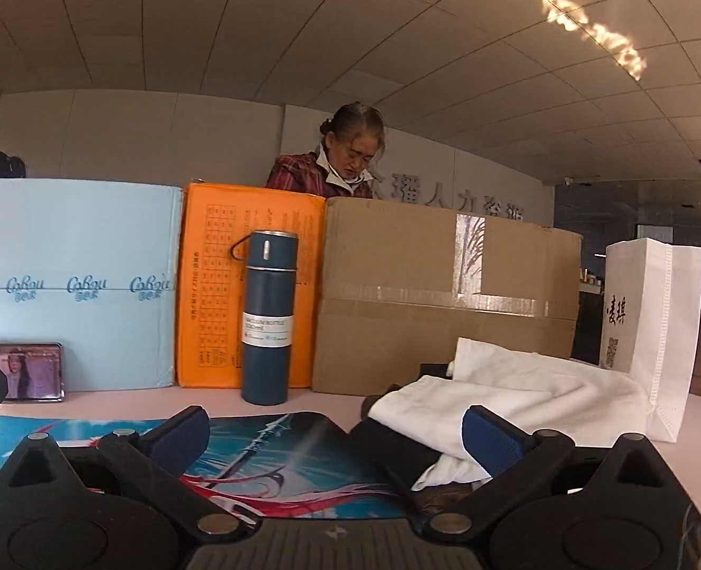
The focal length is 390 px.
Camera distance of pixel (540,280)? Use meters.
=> From the lens, pixel (540,280) is about 0.56 m away.
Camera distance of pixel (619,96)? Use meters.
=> From the lens, pixel (619,96) is about 2.57 m away.
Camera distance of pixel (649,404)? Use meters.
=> From the lens, pixel (649,404) is about 0.39 m away.
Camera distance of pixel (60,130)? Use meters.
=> From the lens, pixel (60,130) is about 3.04 m away.
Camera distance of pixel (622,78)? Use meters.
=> From the lens, pixel (622,78) is about 2.27 m away.
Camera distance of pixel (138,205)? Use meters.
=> From the lens, pixel (138,205) is about 0.46 m away.
